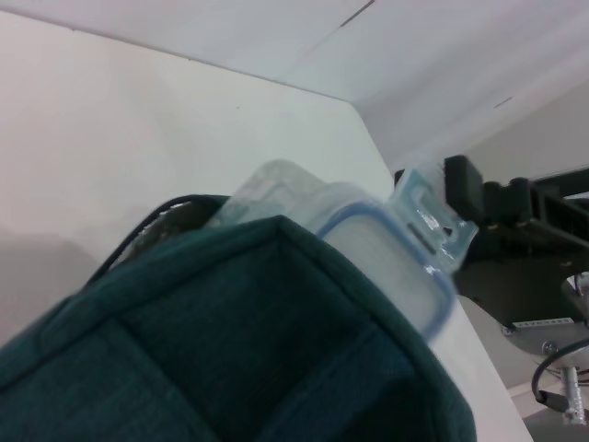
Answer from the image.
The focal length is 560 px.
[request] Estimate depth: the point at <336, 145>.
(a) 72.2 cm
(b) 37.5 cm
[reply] a
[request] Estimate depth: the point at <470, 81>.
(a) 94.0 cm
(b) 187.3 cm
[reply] a
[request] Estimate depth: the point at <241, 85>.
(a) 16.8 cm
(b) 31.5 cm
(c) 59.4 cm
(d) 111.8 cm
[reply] c
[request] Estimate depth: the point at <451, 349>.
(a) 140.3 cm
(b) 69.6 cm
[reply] b
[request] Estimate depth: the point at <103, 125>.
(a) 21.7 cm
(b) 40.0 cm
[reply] b
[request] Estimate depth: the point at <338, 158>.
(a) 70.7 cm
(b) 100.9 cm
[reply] a
